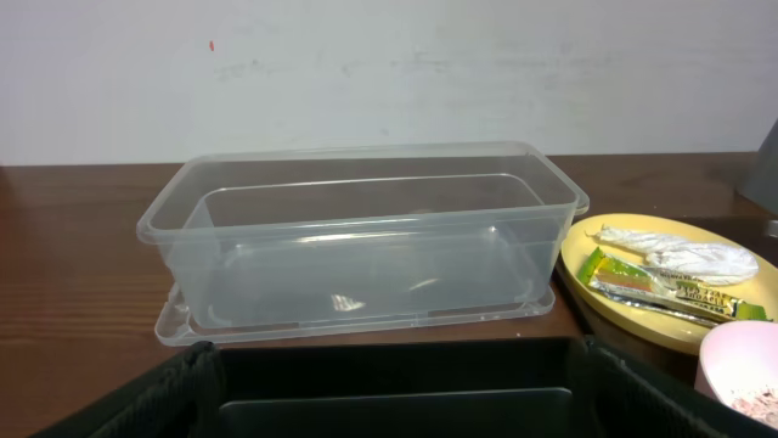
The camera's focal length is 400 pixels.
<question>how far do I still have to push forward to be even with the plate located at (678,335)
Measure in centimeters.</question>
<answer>16.6 cm.</answer>
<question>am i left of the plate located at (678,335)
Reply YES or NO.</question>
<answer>YES.</answer>
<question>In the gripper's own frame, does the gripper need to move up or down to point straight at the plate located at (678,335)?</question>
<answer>Down.</answer>
